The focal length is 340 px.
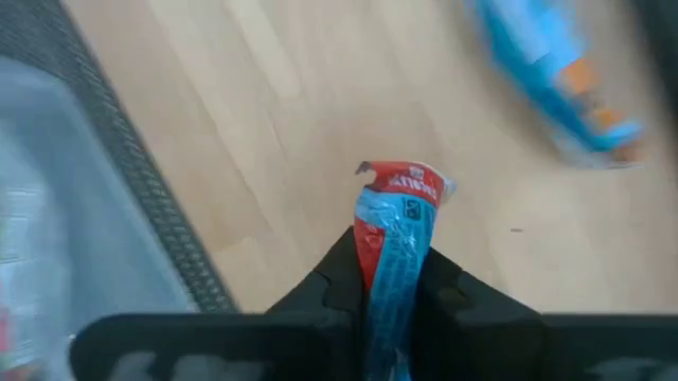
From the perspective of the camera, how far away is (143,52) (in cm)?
16.2

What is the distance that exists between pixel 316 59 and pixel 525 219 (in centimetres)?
13.2

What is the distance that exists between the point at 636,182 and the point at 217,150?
210 mm

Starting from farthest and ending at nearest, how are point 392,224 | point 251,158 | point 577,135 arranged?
point 251,158 → point 577,135 → point 392,224

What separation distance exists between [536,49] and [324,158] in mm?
101

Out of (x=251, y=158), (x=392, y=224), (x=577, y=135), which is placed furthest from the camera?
(x=251, y=158)

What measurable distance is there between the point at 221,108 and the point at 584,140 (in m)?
0.162

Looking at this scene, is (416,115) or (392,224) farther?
(416,115)

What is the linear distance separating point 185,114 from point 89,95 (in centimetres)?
4.7

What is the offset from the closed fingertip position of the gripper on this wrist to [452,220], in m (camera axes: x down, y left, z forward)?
(-0.003, -0.047, 0.064)

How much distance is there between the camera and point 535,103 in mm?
145

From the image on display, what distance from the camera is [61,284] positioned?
0.562 ft

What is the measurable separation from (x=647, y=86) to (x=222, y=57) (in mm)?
203

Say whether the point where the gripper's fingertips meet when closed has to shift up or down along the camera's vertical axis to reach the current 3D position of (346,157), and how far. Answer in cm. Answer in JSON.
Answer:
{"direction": "up", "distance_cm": 3.4}

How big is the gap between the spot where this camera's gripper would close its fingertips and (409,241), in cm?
3.3

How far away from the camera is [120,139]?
0.548 feet

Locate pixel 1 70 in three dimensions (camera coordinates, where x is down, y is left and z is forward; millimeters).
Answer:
(-56, 159, 160)

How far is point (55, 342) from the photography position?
177 mm

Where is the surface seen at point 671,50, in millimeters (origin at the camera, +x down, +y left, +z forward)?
(-62, -149, 151)

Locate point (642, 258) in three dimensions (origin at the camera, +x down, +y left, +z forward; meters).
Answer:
(0.036, -0.159, 0.176)

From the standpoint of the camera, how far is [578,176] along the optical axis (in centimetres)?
17.0

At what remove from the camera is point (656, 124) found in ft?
0.539

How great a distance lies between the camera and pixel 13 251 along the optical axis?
15.5 cm

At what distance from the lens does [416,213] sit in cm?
7.9

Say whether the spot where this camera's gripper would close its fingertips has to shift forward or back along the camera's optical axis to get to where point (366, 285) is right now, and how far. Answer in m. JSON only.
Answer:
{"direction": "back", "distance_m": 0.032}

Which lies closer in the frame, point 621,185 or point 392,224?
point 392,224

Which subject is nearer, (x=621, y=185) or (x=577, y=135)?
(x=577, y=135)
